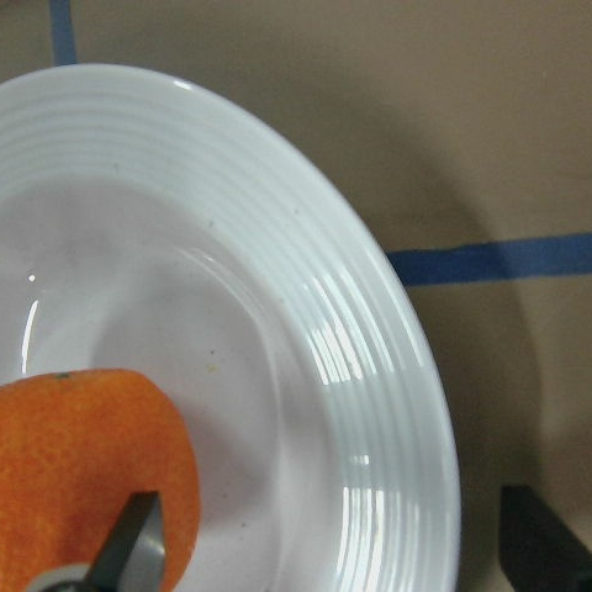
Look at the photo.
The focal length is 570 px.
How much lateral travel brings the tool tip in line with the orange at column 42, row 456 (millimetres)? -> Best guess: 69 millimetres left.
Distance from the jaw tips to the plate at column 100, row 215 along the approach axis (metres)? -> Approximately 0.02 metres.
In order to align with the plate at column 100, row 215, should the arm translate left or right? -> From what I can see, left.
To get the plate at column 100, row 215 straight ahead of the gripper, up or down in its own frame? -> It's up in the gripper's frame.
